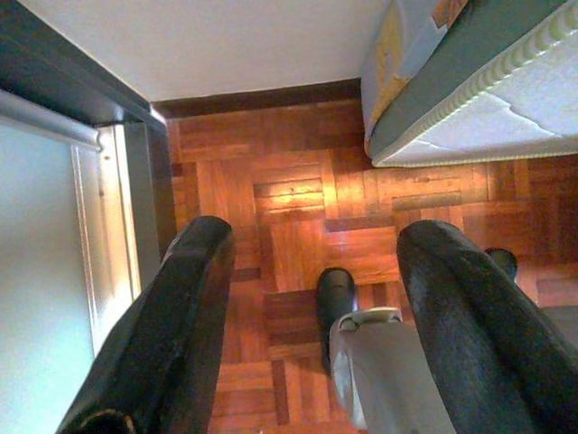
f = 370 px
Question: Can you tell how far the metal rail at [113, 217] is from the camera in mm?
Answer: 583 mm

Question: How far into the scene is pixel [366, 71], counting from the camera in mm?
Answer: 524 mm

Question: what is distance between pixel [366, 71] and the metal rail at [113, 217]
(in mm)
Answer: 446 mm

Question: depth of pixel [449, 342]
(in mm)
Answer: 74 mm

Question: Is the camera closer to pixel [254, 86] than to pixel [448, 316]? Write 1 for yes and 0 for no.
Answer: 0

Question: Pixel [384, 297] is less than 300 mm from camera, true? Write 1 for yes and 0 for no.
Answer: 0

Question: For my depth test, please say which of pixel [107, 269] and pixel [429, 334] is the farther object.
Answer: Pixel [107, 269]

